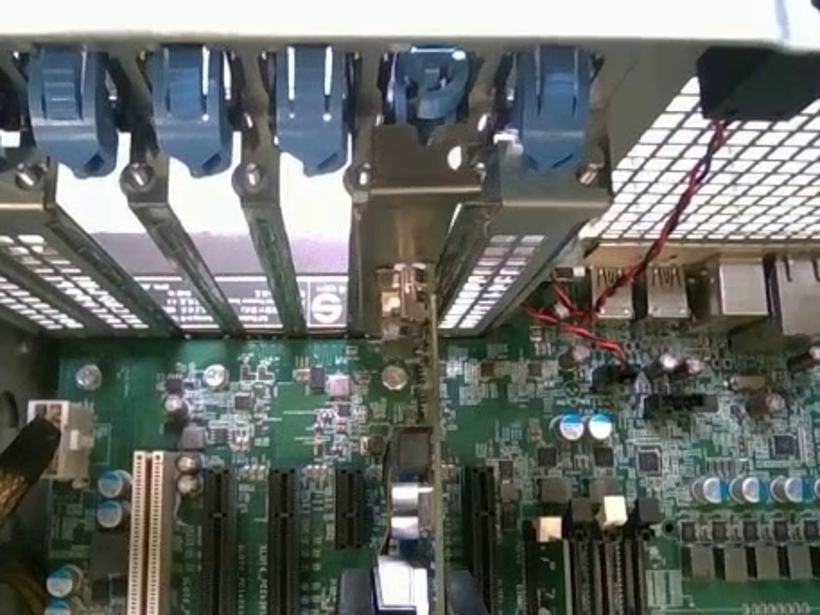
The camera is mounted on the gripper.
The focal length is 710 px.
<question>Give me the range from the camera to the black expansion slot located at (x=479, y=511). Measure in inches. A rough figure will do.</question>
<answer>9 inches</answer>
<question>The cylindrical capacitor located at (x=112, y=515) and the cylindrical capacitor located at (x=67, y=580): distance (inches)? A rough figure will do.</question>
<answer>1 inch</answer>
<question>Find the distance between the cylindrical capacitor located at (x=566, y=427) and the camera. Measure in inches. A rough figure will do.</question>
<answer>9 inches</answer>
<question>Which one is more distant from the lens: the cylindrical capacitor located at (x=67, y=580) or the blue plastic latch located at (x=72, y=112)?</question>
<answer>the cylindrical capacitor</answer>
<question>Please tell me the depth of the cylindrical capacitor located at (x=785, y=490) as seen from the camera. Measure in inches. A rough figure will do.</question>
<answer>9 inches</answer>
